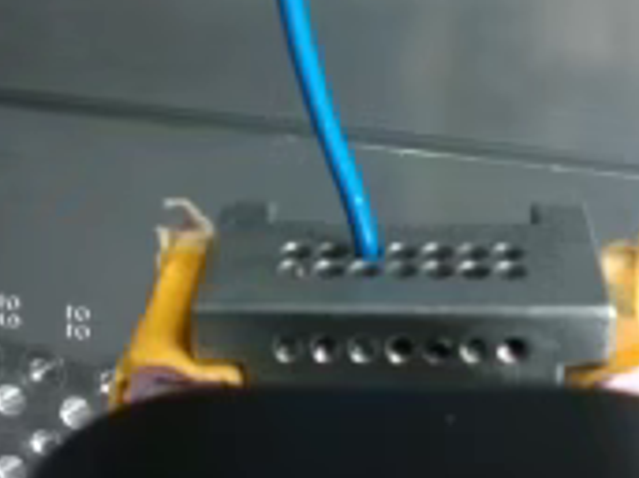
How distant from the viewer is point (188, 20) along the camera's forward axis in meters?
0.258

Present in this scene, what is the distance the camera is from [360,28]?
0.244 m

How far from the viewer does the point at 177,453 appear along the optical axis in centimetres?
8.3

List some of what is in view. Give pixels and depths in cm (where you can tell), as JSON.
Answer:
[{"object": "blue cable", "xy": [289, 9]}, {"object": "grey connector", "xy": [394, 319], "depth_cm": 11.2}]

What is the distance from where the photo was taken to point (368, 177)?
0.251 meters

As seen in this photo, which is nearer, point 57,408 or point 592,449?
point 592,449

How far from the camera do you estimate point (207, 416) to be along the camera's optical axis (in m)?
0.086

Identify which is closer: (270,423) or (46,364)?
(270,423)

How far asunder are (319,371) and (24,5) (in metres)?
0.186

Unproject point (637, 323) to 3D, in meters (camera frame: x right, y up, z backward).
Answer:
(0.034, -0.009, -0.119)

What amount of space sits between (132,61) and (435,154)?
0.076 metres

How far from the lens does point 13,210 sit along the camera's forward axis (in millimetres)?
289

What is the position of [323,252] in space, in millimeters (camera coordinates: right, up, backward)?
(0, -1, -123)

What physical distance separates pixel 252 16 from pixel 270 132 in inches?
1.04

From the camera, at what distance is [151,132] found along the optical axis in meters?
0.269

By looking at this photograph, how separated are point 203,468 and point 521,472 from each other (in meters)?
0.023

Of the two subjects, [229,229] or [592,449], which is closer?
[592,449]

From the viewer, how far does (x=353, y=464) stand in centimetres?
8.0
